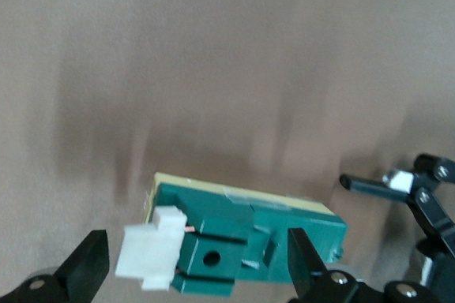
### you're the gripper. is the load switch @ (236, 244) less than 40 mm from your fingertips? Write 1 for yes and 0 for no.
1

